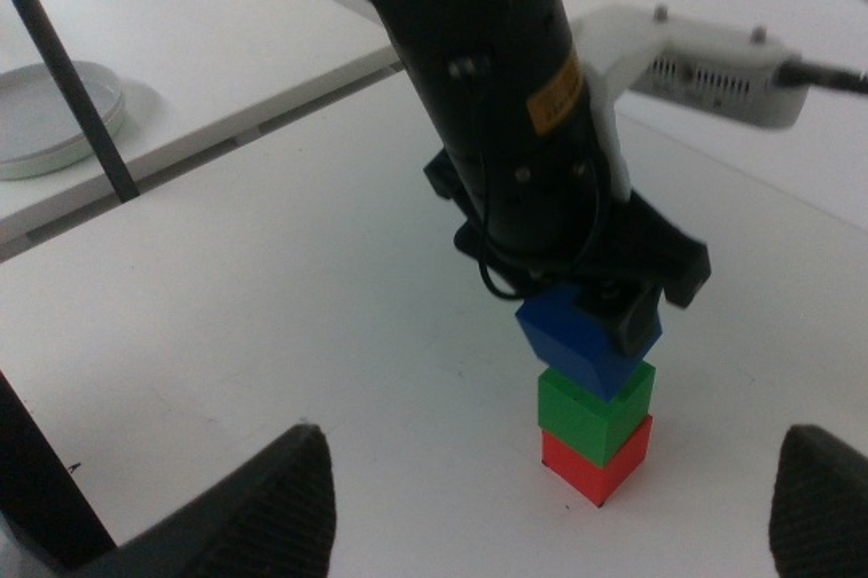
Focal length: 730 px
The green cube located at (590,424) is located 29.8 cm from the end effector's fingertips.
